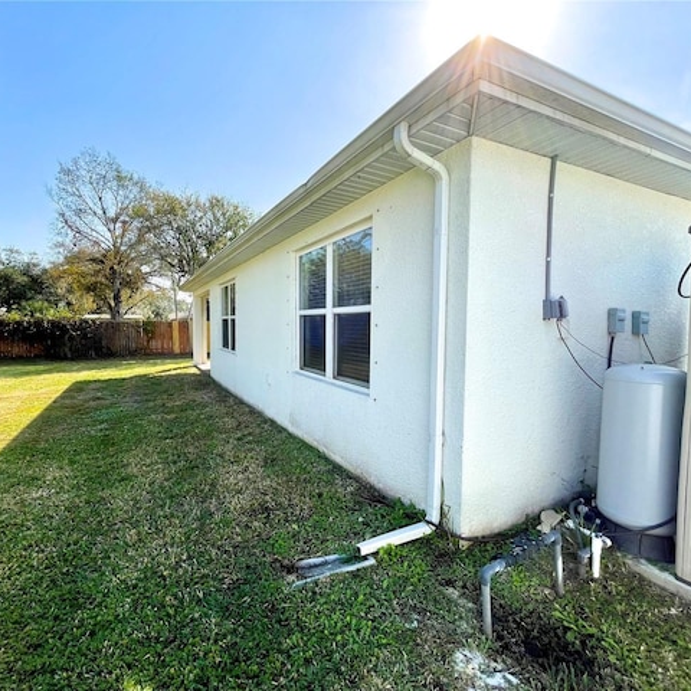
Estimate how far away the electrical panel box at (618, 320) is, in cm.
293.0
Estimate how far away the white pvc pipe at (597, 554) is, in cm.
218.4
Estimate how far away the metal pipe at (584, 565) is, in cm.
223.4
